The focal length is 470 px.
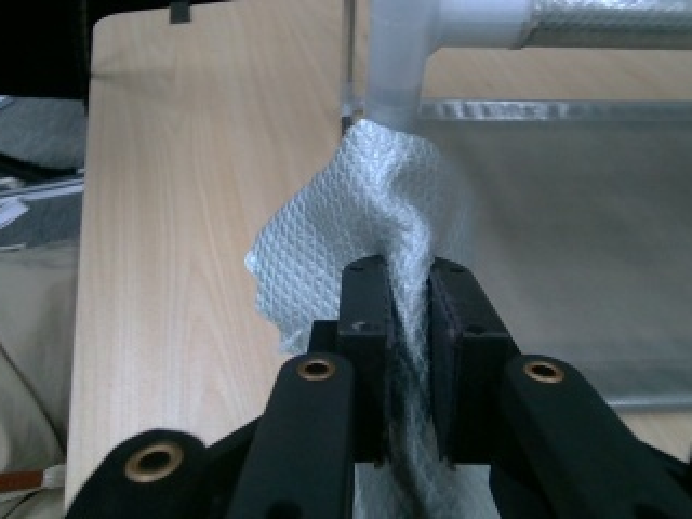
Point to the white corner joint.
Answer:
(396,55)

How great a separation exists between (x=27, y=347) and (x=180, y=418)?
17.5 cm

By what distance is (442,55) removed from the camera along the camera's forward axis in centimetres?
45.1

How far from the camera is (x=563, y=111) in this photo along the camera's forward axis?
1.285 feet

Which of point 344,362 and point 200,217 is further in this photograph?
point 200,217

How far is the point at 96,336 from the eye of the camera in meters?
0.267

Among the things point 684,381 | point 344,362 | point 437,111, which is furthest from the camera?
point 437,111

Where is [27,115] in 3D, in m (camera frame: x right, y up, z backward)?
(-0.944, 0.426, -1.403)

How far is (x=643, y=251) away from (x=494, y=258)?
0.100 m

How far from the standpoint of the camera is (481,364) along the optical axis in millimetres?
70

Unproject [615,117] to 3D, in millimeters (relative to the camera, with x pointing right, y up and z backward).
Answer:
(226, 119, -387)

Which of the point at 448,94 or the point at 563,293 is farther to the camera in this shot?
the point at 448,94

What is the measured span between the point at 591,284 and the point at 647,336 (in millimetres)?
42

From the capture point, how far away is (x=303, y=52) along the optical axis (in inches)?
17.80

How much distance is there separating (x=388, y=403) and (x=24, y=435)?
0.332m

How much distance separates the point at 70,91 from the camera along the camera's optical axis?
3.939 feet

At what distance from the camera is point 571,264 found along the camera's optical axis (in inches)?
11.57

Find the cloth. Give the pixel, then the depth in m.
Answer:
(353, 217), 0.098 m

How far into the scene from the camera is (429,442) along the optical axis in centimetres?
8.2
